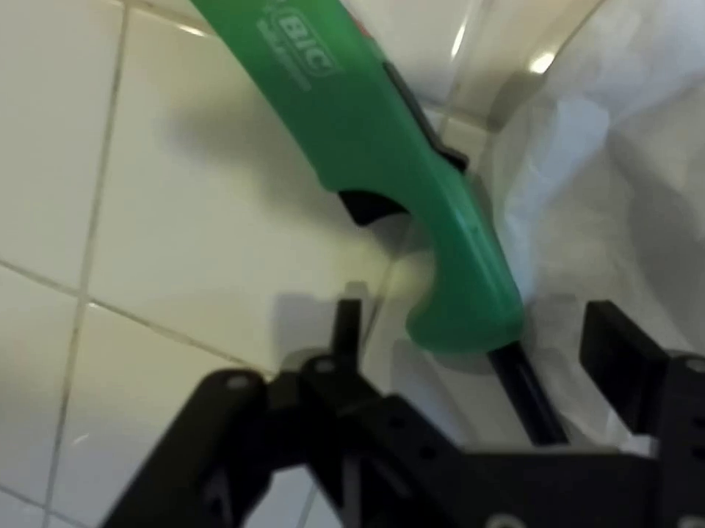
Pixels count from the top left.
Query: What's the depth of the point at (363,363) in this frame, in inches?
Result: about 7.5 inches
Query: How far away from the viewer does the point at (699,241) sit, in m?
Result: about 0.146 metres
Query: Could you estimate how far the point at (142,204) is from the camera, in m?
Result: about 0.197 metres
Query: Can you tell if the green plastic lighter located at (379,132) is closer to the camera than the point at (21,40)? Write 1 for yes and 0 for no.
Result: 1
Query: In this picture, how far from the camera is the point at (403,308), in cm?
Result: about 18.3 centimetres
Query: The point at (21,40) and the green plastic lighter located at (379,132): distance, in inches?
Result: about 5.4 inches
